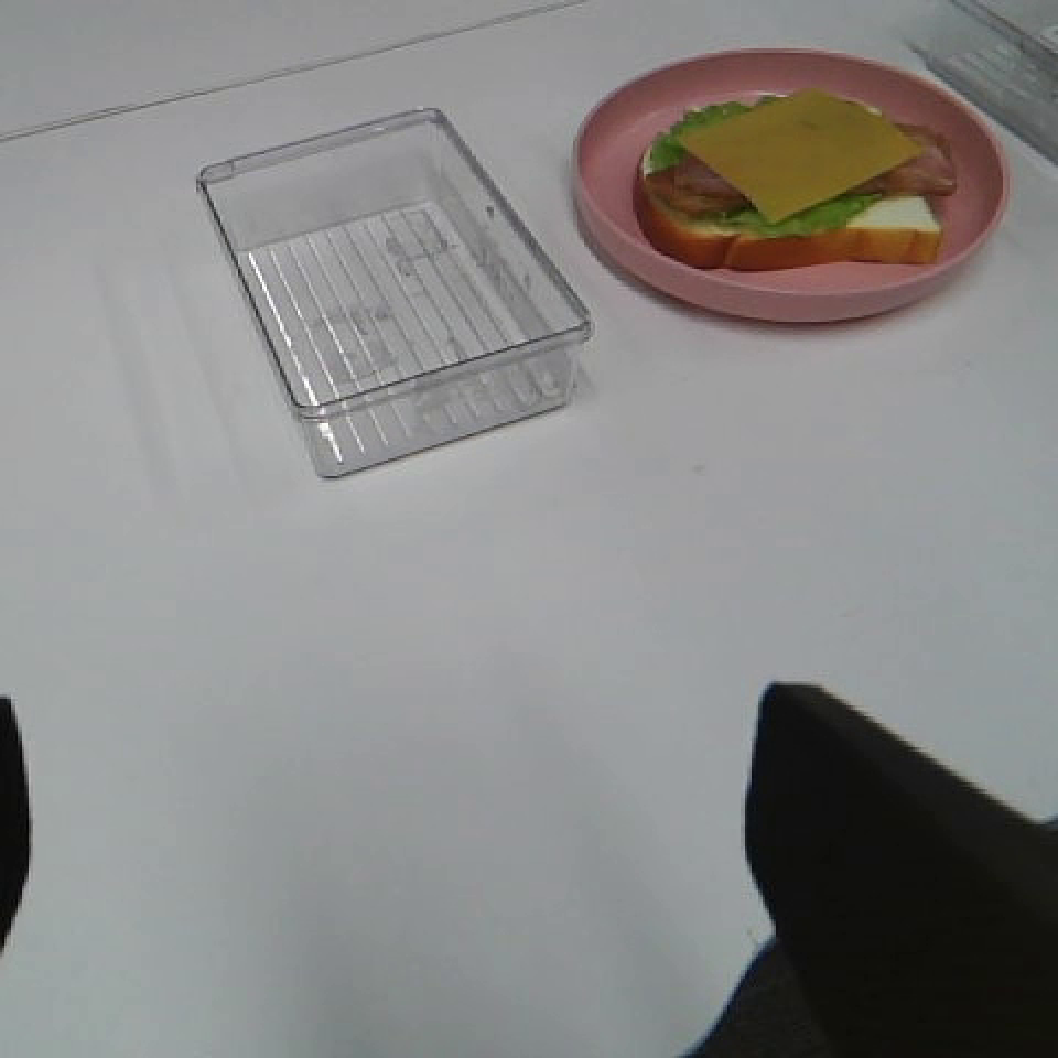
If something struck the sandwich on its right as seen in the photo, would the sandwich move toward the edge or the middle of the frame?
=> The middle
Would taping a card over the left half of the image leave the pinched bacon strip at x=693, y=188 mostly uncovered?
=> Yes
